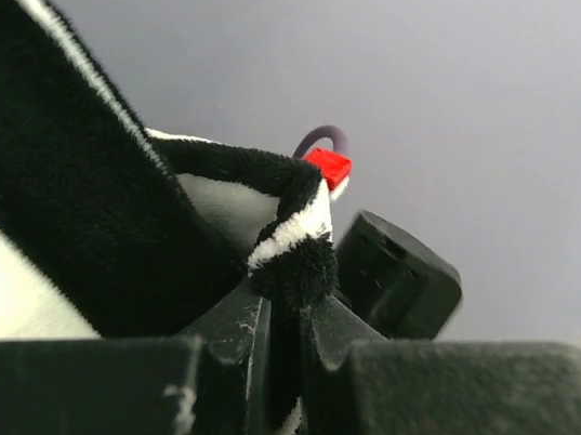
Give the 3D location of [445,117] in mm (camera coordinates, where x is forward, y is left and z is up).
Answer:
(392, -144, 93)

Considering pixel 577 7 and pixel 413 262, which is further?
pixel 577 7

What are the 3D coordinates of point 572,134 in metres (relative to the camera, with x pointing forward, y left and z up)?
(0.356, -0.241, 0.070)

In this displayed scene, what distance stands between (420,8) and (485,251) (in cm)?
23.4

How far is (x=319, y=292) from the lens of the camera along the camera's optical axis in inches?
4.17

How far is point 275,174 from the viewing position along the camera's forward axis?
0.15 meters

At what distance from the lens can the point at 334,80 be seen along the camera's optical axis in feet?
1.34

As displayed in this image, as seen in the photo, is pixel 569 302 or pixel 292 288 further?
pixel 569 302

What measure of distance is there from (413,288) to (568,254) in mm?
253

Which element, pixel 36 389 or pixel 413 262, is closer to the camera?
pixel 36 389

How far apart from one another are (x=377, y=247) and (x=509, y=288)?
9.81 inches

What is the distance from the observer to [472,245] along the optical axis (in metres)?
0.41

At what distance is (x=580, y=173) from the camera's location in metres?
0.36

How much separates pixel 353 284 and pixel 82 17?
413 mm

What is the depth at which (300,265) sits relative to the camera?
107 millimetres

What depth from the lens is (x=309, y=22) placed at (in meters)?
0.40

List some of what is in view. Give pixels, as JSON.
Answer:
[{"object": "striped pillowcase", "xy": [62, 212]}]

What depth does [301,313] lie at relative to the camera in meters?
0.10
